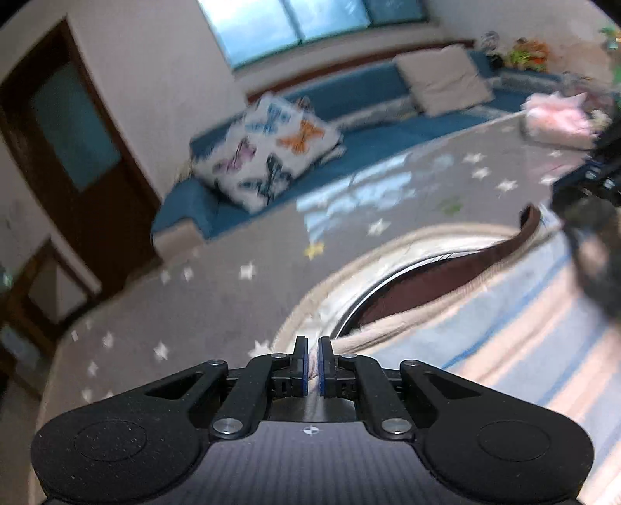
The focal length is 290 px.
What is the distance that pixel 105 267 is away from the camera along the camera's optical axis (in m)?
1.88

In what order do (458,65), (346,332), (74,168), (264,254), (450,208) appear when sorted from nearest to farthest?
(346,332)
(450,208)
(264,254)
(458,65)
(74,168)

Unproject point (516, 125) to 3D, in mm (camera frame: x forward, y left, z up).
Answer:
(431, -424, 308)

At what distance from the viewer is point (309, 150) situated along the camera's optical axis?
1299 mm

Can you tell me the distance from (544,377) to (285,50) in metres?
2.57

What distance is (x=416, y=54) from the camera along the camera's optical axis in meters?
1.38

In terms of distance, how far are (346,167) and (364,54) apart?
1467 mm

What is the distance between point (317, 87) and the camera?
145.8 cm

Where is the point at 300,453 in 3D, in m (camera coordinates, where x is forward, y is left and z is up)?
(0.053, 0.003, -0.038)

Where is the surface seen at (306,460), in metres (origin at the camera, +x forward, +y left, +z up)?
(0.051, 0.001, -0.039)

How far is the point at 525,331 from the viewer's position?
0.17 metres

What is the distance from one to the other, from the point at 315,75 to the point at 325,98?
2.176 feet

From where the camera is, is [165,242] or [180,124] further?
[180,124]

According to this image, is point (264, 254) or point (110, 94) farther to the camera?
point (110, 94)

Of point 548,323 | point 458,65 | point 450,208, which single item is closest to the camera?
point 548,323

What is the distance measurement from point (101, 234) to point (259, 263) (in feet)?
7.00

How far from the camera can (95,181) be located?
1678 millimetres

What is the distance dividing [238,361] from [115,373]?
21.1cm

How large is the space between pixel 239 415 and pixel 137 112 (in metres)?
1.95

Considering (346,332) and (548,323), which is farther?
(346,332)

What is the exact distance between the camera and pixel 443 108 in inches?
58.03

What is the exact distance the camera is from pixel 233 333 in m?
0.29

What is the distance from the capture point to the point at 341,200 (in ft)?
1.37
